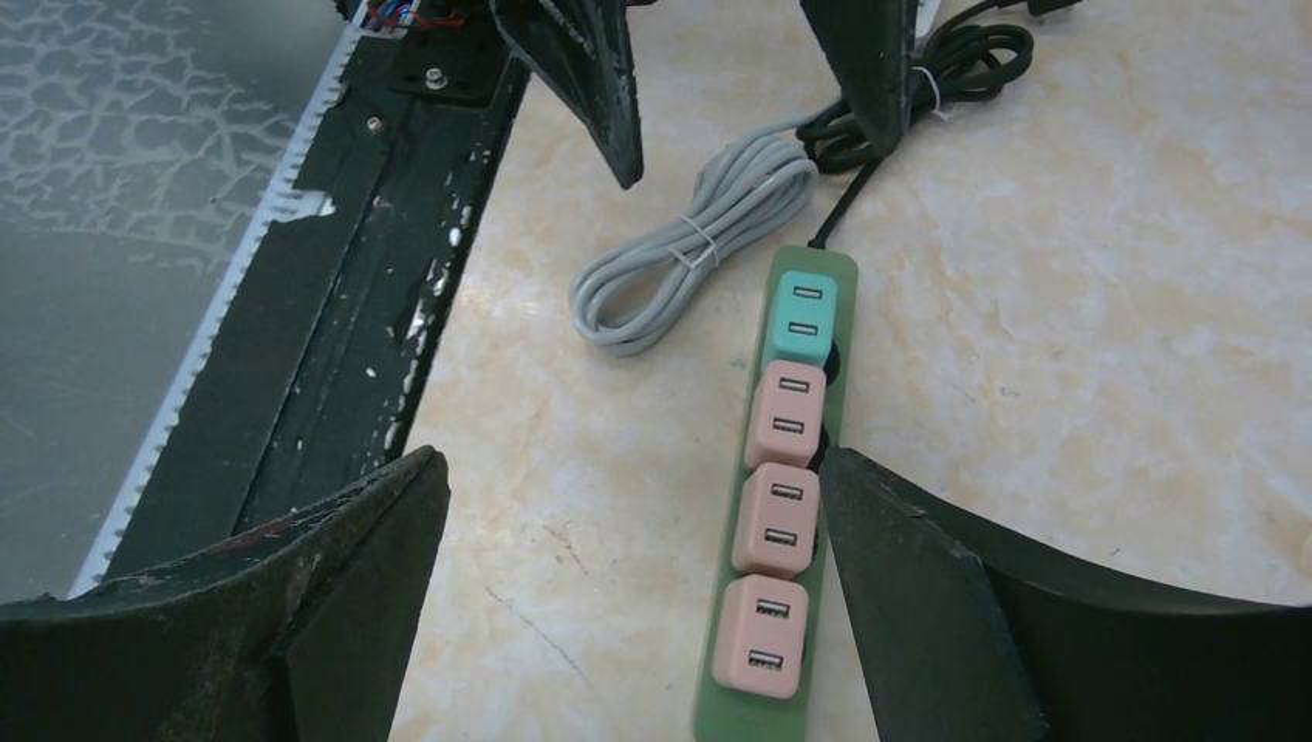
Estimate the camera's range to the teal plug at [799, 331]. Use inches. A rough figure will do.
11 in.
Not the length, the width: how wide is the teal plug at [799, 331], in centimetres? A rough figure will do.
3 cm.
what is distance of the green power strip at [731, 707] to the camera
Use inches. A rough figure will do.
11 in.
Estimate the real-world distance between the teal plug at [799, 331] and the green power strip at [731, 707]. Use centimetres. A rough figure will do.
16 cm.
